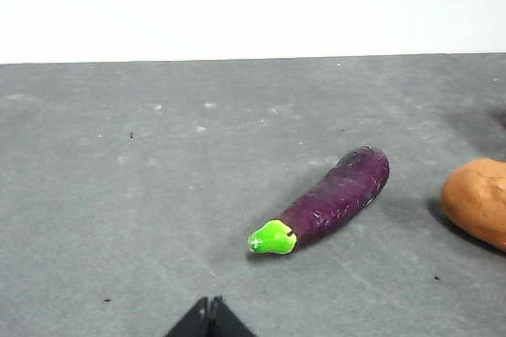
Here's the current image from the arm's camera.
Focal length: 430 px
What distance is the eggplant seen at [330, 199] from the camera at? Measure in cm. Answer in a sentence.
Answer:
I'd estimate 31.5 centimetres.
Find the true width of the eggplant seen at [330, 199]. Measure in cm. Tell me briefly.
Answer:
Around 3.5 centimetres, I'd say.
